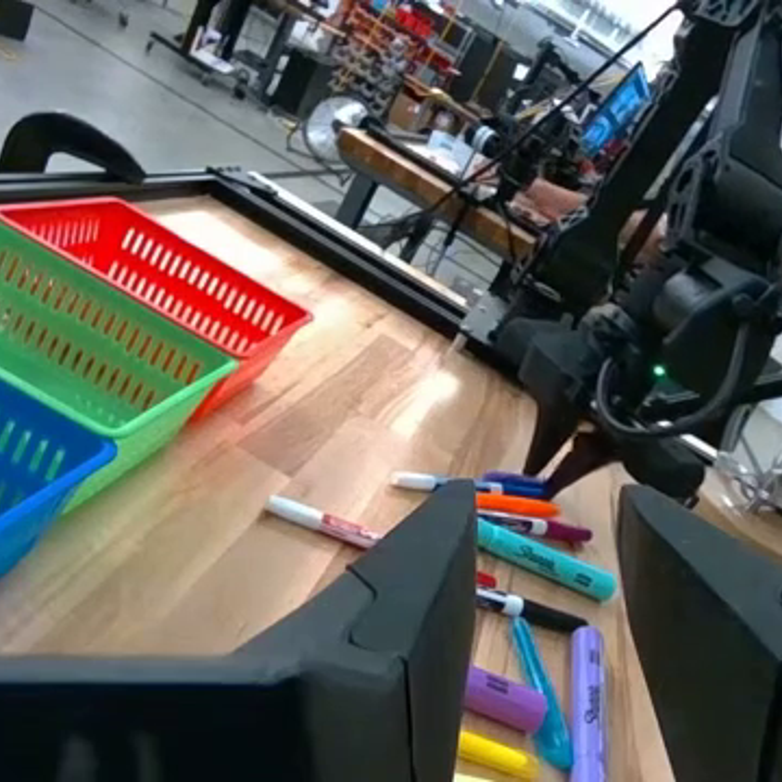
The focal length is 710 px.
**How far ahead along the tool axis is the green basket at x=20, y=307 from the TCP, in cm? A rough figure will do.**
26 cm

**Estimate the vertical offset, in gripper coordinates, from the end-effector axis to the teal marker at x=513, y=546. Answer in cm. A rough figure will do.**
down: 19 cm

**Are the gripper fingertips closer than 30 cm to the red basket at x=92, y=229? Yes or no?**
no

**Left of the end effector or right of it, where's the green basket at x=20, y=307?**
left

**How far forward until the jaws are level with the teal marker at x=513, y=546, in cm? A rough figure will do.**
29 cm

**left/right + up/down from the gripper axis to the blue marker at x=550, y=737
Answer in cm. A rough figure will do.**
right: 1 cm / down: 21 cm

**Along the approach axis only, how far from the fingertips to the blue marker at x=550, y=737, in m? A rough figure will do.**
0.16 m

